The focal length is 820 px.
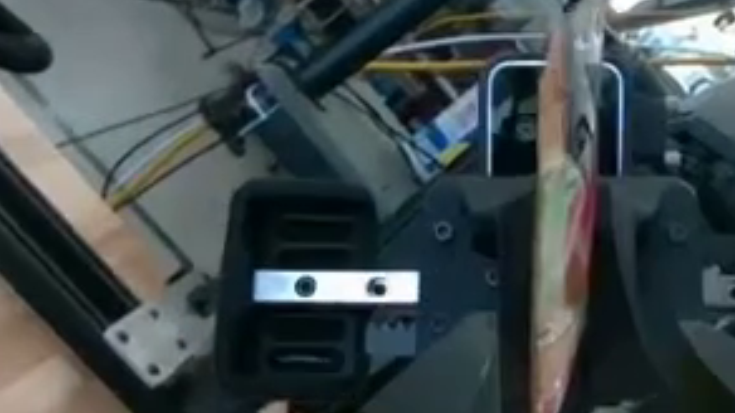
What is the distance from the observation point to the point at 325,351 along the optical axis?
23.4 centimetres

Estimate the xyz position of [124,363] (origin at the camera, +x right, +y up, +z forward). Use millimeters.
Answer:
(-156, -104, 576)

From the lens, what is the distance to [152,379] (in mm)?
579

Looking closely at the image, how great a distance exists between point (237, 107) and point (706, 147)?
2.556 feet

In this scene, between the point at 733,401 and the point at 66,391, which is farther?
the point at 66,391

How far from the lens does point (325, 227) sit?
0.240m

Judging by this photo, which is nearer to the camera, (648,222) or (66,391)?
(648,222)

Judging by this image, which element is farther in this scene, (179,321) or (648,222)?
(179,321)

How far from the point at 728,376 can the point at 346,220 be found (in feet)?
0.537

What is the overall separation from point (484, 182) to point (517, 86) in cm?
5.7

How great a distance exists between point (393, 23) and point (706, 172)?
0.711m

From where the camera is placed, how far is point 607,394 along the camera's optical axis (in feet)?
0.626

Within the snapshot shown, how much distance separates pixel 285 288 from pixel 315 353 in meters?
0.021

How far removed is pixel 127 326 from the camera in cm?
59.9

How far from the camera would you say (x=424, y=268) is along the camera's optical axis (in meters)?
0.216

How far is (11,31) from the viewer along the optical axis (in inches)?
63.83

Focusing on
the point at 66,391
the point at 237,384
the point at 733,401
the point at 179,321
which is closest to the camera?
the point at 733,401

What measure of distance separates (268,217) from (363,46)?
754 mm

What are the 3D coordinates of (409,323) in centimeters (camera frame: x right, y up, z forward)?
(1.2, -3.2, 22.7)

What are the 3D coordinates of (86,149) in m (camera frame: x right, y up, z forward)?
(-0.897, 0.185, 2.887)

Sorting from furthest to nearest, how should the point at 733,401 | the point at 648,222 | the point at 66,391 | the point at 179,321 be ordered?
the point at 179,321
the point at 66,391
the point at 648,222
the point at 733,401

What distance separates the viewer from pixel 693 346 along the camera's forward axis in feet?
0.300

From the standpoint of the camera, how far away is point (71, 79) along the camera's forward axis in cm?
318.2
